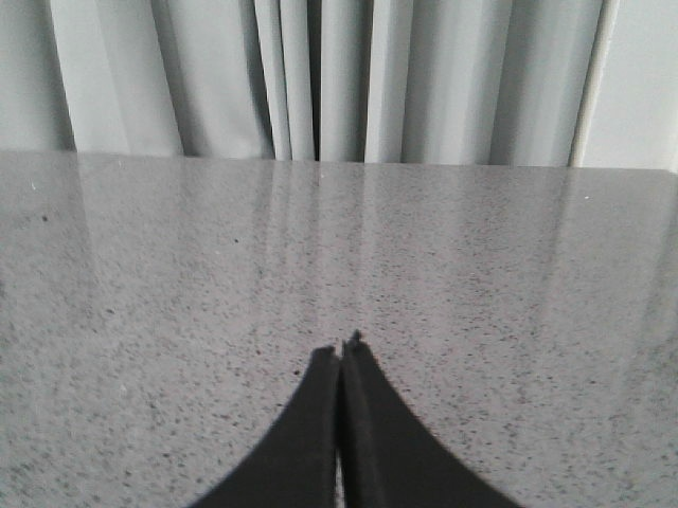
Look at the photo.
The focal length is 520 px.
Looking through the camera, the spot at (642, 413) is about 24.7 cm away.
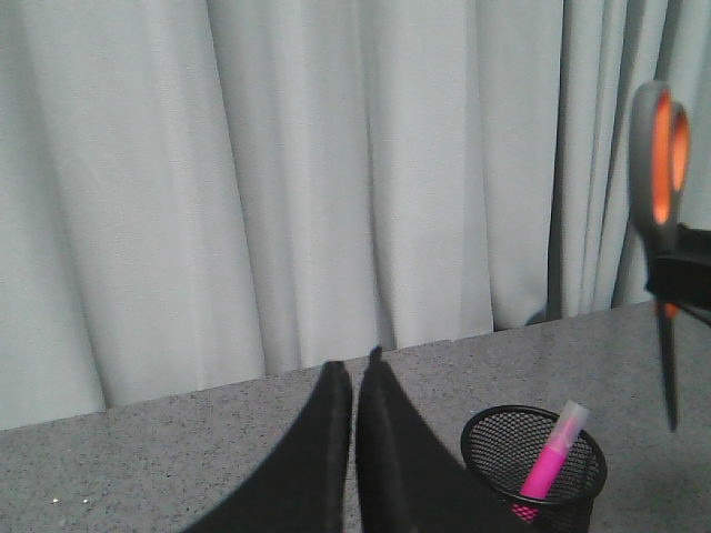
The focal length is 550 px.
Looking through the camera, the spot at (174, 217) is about 51.5 cm away.
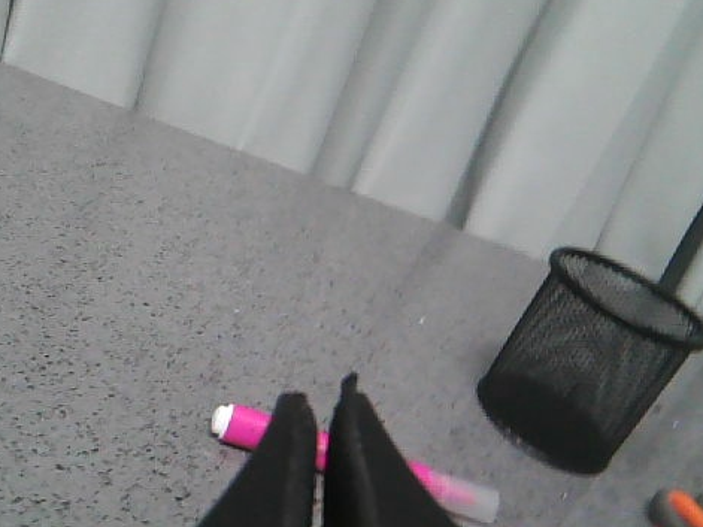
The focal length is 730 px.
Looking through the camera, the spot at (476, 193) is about 68.4 cm away.
